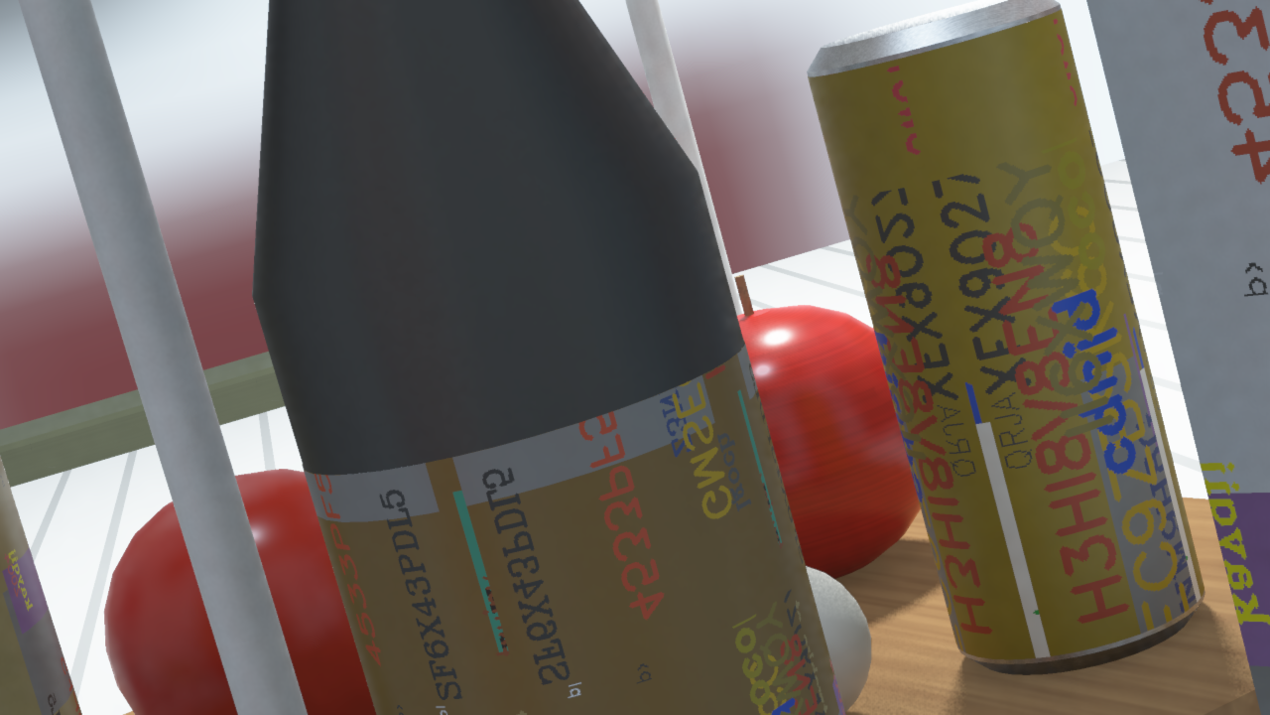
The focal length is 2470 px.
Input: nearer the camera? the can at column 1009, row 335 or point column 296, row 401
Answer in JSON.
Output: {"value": "point column 296, row 401"}
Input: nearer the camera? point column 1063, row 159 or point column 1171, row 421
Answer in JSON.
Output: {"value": "point column 1063, row 159"}
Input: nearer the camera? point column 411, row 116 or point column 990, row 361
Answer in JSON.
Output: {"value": "point column 411, row 116"}
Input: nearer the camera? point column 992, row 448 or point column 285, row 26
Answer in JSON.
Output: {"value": "point column 285, row 26"}
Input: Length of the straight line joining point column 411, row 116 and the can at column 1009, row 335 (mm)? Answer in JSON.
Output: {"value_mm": 217}
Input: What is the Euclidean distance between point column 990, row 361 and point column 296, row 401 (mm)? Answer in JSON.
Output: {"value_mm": 211}
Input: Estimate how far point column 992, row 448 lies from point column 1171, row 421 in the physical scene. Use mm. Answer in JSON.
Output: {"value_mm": 249}
